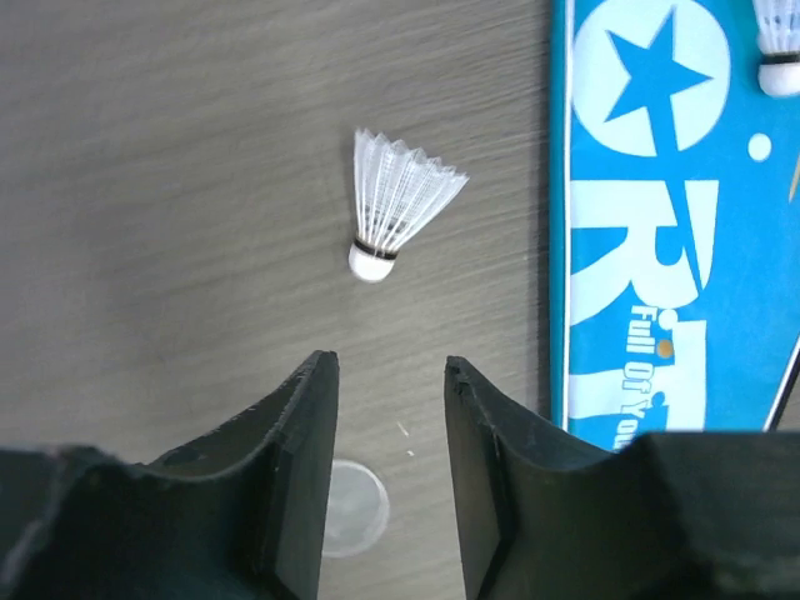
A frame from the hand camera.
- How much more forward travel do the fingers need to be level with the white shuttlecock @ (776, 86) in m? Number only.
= 0.194
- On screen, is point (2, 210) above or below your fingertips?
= above
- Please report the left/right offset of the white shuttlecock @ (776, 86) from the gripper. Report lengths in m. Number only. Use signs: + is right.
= +0.223
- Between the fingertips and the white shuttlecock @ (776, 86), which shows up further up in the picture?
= the white shuttlecock @ (776, 86)
